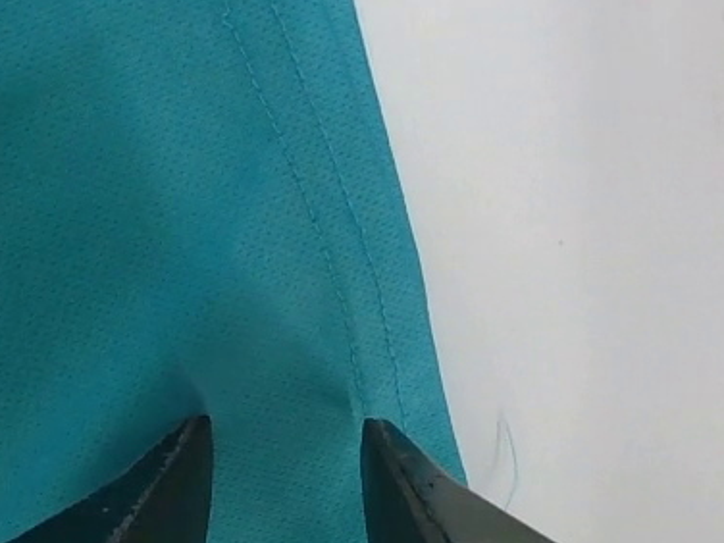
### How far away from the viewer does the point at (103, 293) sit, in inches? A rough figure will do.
5

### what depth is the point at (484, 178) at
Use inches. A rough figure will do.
6

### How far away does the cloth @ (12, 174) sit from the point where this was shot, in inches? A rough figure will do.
5

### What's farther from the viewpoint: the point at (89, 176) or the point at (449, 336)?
point at (449, 336)

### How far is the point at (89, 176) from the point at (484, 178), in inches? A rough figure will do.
3

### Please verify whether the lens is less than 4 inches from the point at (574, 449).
No.

